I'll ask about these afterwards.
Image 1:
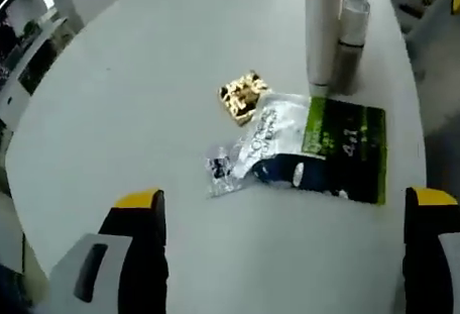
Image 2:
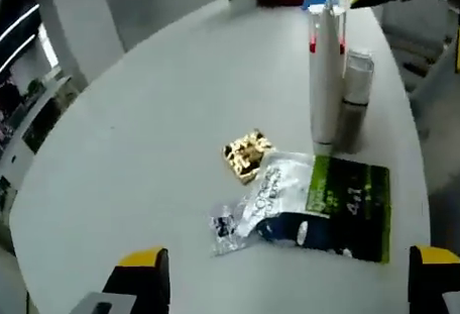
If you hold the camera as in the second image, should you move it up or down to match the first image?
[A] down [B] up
[A] down
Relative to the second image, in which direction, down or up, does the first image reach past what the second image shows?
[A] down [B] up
[A] down
